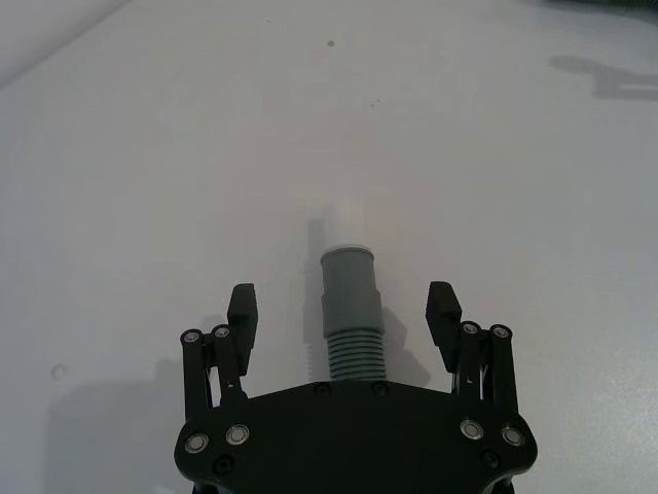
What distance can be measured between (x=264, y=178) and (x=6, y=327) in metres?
0.16

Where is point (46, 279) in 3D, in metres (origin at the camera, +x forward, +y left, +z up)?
(0.225, 0.159, -0.022)

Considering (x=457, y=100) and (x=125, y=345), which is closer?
(x=125, y=345)

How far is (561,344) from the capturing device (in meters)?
0.20

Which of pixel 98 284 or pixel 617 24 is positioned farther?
pixel 617 24

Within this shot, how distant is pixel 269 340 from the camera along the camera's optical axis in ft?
0.68

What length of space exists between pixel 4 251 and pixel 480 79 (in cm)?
32.3

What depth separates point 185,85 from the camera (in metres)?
0.29

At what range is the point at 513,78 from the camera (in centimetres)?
28.2

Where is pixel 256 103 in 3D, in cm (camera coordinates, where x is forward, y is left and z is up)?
(28.0, 5.1, 9.5)

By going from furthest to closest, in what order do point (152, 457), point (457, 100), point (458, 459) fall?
1. point (457, 100)
2. point (152, 457)
3. point (458, 459)

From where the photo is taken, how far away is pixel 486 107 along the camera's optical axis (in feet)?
0.89

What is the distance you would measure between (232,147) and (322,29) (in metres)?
0.13

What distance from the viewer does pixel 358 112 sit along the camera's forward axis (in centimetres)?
27.4

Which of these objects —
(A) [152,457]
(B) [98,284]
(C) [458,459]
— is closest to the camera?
(C) [458,459]

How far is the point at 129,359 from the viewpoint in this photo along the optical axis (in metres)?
0.20

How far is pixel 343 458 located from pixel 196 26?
1.108ft

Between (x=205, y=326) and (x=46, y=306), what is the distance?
89 millimetres

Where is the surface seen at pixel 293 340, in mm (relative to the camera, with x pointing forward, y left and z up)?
(206, 19, -51)

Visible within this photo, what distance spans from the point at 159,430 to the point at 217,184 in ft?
0.46

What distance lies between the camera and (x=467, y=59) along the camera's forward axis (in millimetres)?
295

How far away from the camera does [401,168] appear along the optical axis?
0.828 feet
